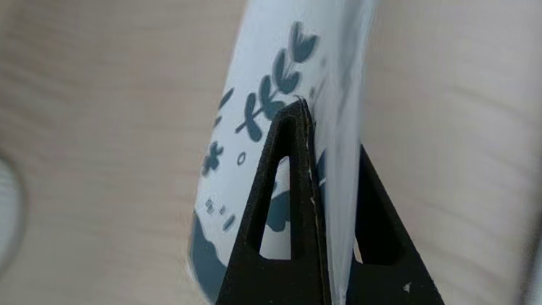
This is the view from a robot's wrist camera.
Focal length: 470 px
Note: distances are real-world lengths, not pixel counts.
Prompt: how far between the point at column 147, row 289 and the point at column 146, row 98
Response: 10.7 cm

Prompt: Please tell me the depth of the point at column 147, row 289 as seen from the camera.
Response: 24.1 cm

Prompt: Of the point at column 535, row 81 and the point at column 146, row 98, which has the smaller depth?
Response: the point at column 535, row 81

